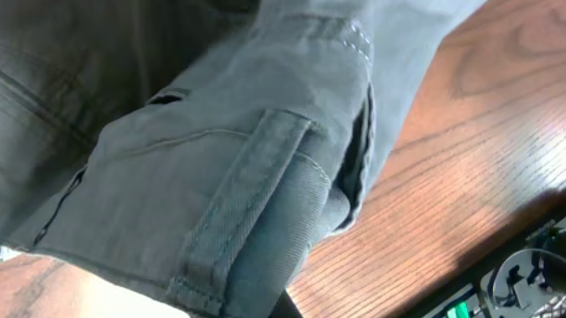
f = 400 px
The depth of pixel column 514, row 250 is 44 cm.
Compared with pixel column 47, row 136, pixel column 434, row 243 is farther from the lens by 15 cm.
Of pixel column 71, row 137 and pixel column 430, row 223, the one sitting further away is pixel column 430, row 223.
The camera is separated from pixel column 83, row 22 by 29 cm.
